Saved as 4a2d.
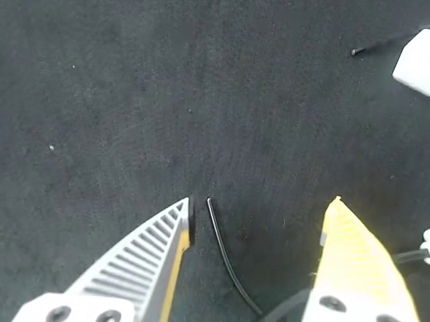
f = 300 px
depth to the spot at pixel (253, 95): 19.3 cm
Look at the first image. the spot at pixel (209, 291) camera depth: 16.4 cm
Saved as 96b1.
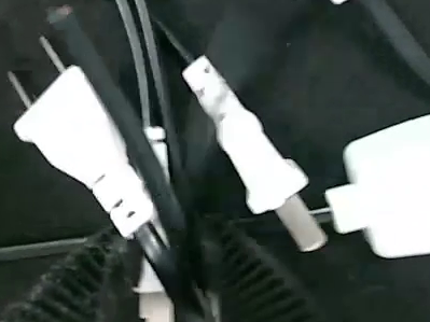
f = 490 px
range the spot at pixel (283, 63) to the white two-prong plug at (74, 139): 5.6 cm
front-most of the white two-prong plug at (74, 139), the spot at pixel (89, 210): the white two-prong plug at (74, 139)
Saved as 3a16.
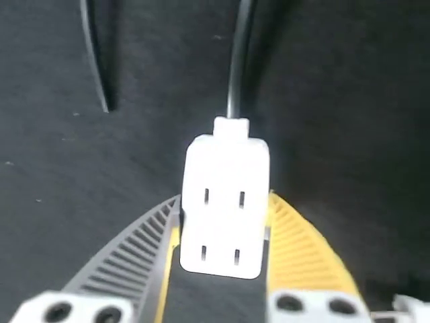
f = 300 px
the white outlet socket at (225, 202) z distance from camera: 10.2 cm
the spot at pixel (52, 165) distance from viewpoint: 12.9 cm
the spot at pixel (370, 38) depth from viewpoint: 9.7 cm
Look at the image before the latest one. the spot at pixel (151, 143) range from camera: 11.3 cm
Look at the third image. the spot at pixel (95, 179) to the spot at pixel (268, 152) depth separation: 2.5 cm
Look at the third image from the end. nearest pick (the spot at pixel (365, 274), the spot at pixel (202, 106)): the spot at pixel (365, 274)
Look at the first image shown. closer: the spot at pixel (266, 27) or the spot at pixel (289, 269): the spot at pixel (289, 269)
